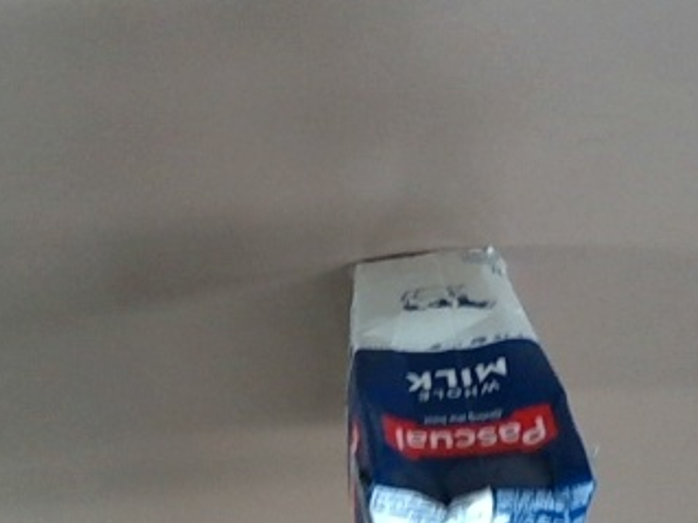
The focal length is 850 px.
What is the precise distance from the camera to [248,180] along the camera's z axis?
1.354 ft

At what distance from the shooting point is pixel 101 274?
0.434m

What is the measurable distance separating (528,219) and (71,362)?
25.1 cm

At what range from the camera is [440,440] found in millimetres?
268

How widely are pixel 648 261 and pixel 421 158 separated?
0.128m

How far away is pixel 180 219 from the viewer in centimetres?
42.1

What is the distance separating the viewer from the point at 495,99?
39.4cm

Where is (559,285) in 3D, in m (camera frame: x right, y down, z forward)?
(0.107, 0.012, 0.430)

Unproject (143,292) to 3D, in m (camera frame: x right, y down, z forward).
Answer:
(-0.105, 0.016, 0.437)

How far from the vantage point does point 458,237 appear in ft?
1.385

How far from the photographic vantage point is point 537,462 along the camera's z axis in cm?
25.2

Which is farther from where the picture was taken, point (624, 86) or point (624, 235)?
point (624, 235)

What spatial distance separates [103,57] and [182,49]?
37 millimetres

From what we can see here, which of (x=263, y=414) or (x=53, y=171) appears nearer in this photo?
(x=53, y=171)

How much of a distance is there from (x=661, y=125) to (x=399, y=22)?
5.25 inches

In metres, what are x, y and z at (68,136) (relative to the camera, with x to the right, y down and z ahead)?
(-0.133, -0.059, 0.407)

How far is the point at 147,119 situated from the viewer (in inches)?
15.84

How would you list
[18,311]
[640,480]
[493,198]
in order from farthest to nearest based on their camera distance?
[640,480], [18,311], [493,198]

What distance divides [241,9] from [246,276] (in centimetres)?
13.1

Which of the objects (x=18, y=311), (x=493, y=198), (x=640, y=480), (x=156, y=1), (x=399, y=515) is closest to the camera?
(x=399, y=515)

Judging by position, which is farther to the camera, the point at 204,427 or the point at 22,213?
the point at 204,427

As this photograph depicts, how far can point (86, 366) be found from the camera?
0.455 meters

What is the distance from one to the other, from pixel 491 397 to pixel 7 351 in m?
0.281
